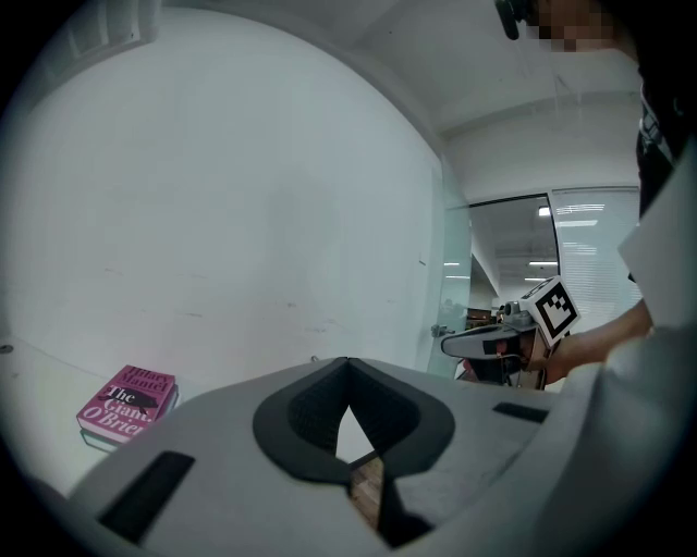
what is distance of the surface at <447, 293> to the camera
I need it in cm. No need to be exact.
111 cm
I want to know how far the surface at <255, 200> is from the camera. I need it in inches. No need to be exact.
17 in
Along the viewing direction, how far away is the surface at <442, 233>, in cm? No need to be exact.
119 cm
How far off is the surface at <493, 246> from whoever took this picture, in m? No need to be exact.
3.56 m
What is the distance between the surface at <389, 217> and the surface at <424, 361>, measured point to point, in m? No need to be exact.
1.03 m
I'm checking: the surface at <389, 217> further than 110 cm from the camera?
No
